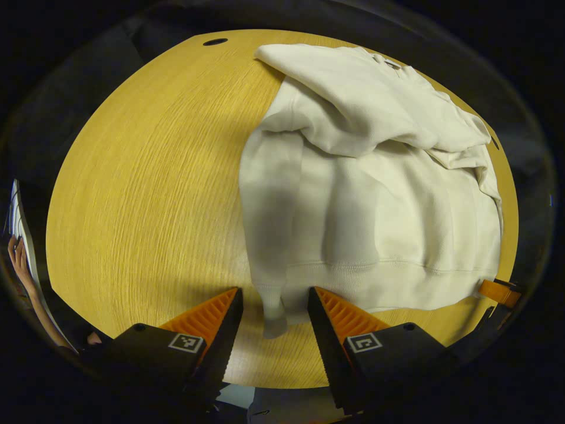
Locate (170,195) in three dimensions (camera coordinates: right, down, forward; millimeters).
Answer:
(-93, -16, 136)

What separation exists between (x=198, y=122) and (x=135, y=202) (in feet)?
0.334

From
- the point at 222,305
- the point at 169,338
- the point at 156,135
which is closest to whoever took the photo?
the point at 169,338

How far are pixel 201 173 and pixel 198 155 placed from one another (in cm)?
1.9

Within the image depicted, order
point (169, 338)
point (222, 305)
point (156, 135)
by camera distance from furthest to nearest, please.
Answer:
1. point (156, 135)
2. point (222, 305)
3. point (169, 338)

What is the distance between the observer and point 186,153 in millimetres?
141

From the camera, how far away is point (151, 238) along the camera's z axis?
0.131m

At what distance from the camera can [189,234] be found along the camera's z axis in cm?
13.5

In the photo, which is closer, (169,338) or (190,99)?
(169,338)

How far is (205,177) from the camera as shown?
5.54 inches

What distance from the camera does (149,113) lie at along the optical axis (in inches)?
5.53

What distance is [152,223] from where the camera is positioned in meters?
0.132

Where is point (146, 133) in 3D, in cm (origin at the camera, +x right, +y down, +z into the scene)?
(-13.6, -9.1, 13.8)

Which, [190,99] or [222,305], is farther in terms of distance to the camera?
[190,99]

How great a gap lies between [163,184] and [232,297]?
117 mm

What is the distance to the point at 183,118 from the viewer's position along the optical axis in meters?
0.143

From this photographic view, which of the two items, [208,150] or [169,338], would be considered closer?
[169,338]

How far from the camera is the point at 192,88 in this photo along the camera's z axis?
148mm

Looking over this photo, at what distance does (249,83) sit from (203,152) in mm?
103

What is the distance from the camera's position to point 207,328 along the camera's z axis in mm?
74

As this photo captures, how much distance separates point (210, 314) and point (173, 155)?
0.145 meters

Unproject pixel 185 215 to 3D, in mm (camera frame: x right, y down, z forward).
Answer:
(-77, 3, 136)
